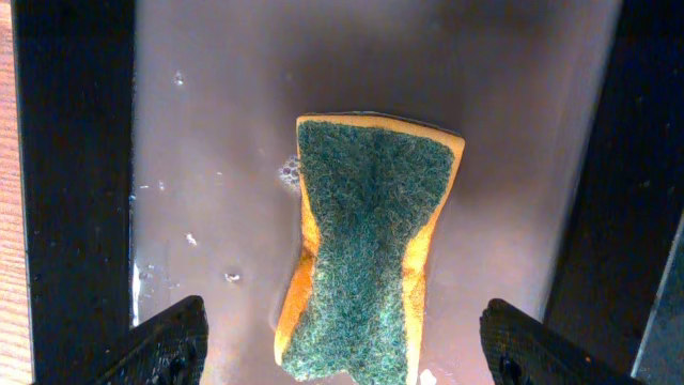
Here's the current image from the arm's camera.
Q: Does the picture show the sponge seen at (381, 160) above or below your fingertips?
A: Above
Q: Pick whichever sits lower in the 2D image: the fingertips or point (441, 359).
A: Point (441, 359)
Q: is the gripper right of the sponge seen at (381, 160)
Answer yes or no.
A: No
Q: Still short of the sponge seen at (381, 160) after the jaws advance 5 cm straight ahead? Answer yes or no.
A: No
